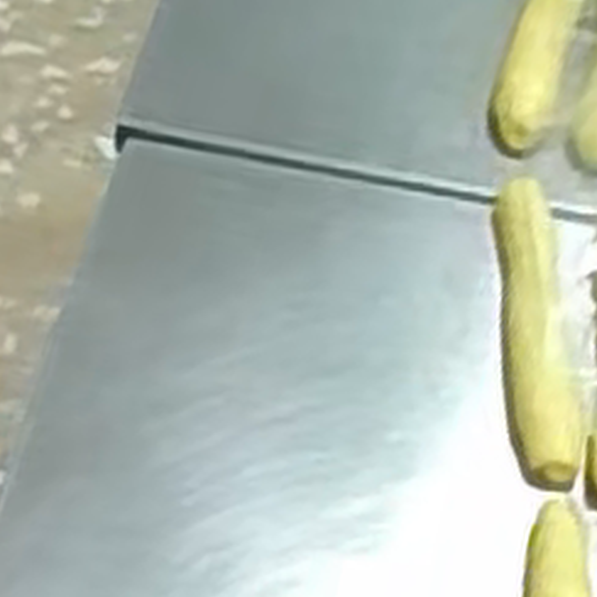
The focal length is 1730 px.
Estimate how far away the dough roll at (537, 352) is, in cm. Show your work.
Edges: (520, 177), (553, 490)
Real size ≈ 12.4 cm
Apparent size = √((553 − 520)² + (490 − 177)²) = 315 px
Depth = focal length × real size / apparent size = 1730 × 12.4 / 315 = 68.1 cm
